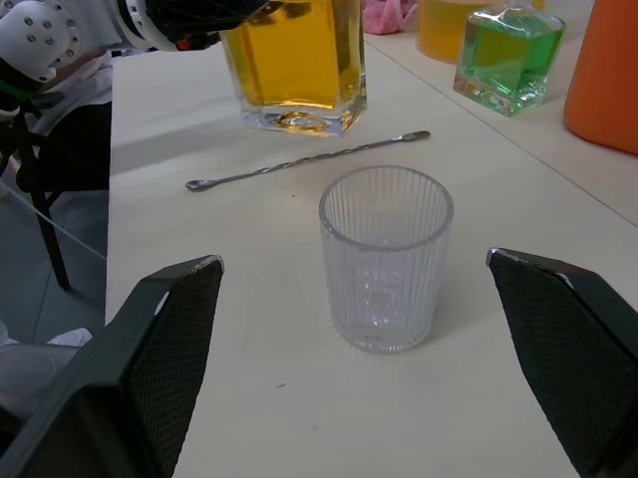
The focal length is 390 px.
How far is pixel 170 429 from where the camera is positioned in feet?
0.227

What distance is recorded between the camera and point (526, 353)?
8.8 cm

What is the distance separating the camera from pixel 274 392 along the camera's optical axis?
22.7 centimetres

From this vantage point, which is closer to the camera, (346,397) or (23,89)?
(346,397)

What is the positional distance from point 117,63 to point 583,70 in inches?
26.02

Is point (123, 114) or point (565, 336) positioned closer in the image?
point (565, 336)

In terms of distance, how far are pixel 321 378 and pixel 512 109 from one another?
1.190 feet

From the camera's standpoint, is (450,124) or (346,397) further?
(450,124)

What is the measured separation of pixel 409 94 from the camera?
486 mm

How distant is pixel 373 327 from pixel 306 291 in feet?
0.230

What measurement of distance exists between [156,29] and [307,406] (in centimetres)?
29.2

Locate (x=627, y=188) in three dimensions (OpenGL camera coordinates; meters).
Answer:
(0.262, 0.042, -0.327)

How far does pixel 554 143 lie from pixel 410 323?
0.930 feet

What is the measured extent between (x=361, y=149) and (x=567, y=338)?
34.3cm

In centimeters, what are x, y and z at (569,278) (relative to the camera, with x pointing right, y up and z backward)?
(4.8, -0.8, -7.4)

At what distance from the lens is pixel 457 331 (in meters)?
0.246

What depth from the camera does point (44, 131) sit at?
93.9 centimetres

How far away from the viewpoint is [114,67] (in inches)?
24.96

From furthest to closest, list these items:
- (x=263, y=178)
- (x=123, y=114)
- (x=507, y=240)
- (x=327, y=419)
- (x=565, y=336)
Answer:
(x=123, y=114)
(x=263, y=178)
(x=507, y=240)
(x=327, y=419)
(x=565, y=336)

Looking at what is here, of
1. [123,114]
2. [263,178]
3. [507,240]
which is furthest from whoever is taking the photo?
[123,114]

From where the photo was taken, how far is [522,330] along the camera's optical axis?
0.293 ft

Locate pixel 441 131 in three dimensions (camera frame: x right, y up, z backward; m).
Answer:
(0.132, 0.113, -0.418)

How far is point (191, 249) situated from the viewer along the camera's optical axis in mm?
317
